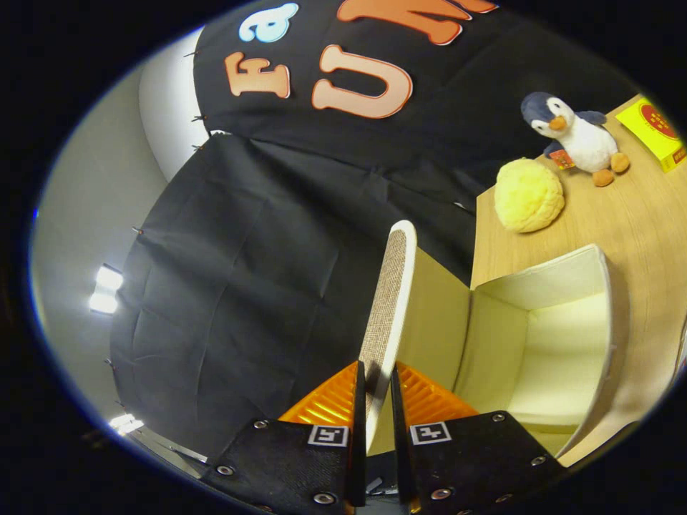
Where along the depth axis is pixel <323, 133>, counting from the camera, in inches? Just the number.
32
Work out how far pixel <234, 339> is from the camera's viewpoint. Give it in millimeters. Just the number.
751
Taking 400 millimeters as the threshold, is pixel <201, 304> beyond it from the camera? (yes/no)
yes
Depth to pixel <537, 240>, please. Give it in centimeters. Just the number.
36
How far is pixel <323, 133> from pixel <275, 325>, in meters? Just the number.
0.84
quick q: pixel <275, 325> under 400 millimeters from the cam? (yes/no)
no
